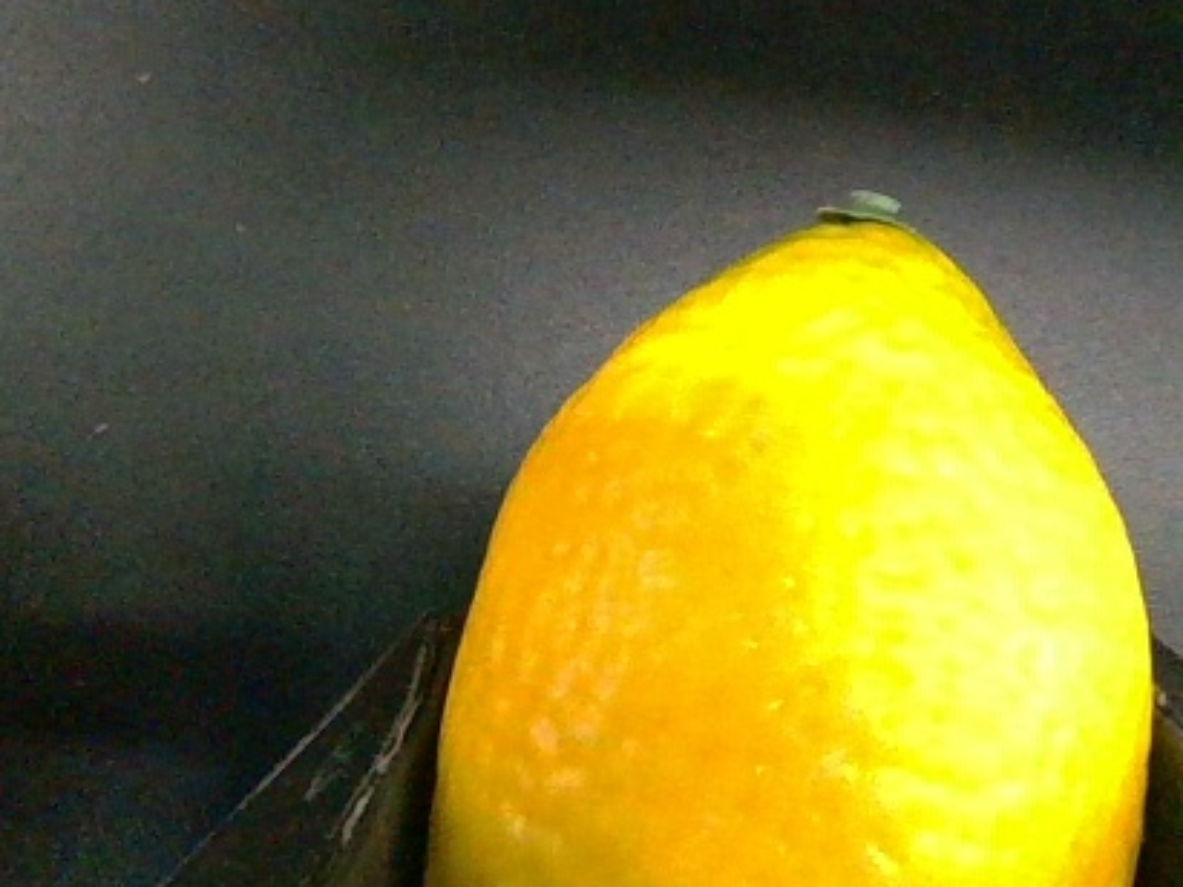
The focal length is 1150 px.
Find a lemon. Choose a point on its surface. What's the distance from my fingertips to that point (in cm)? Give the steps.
Where the fingertips would meet: at (758, 655), depth ≈ 10.0 cm
Lemon: at (798, 712), depth ≈ 6.6 cm
Forward = object depth − fingertip depth = 6.6 − 10.0 = -3.4 cm
Right of the fingertips ≈ 0.0 cm
Down from the fingertips ≈ -0.4 cm
Straight-line distance = √(forward² + right² + down²) = √((-3.4)² + 0.0² + (-0.4)²) = 3.4 cm
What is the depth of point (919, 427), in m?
0.071
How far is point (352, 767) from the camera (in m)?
0.074
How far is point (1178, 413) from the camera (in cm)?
11.7
